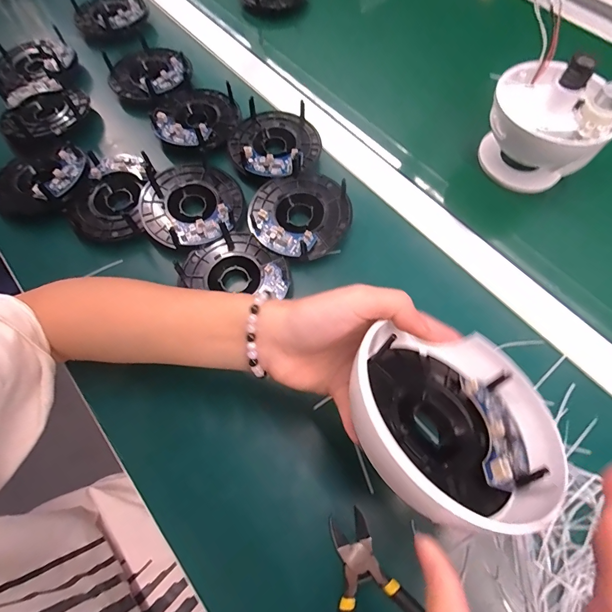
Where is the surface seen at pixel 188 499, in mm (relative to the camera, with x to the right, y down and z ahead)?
(-92, 151, 279)

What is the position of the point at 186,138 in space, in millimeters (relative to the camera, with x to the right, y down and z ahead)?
(-134, -187, 399)

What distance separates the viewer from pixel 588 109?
337mm

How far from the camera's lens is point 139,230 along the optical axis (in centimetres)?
35.6

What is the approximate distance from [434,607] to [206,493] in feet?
0.61

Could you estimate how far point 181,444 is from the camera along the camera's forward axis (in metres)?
0.29

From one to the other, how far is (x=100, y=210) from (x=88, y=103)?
0.17m

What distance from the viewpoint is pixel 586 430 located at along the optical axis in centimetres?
29.2

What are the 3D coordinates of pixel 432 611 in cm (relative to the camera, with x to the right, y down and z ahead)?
(5.2, 12.6, 14.8)

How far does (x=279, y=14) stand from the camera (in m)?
0.56

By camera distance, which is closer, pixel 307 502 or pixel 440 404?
pixel 440 404

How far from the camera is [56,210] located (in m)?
0.37

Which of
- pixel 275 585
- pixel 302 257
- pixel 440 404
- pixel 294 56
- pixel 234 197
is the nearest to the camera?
pixel 440 404

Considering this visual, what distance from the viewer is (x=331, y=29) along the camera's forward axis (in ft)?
2.91

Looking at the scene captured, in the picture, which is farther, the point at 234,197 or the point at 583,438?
the point at 234,197

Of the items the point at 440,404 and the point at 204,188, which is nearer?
the point at 440,404

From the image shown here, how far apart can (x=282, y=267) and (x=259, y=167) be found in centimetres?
12.1

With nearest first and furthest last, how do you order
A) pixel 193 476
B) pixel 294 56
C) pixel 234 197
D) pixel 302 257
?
pixel 193 476, pixel 302 257, pixel 234 197, pixel 294 56

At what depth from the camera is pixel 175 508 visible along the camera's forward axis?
0.28 meters

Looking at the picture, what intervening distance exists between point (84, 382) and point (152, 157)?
0.940 ft

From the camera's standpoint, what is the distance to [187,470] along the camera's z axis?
0.29 meters

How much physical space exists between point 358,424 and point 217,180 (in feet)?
1.00

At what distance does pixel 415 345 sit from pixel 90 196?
357mm
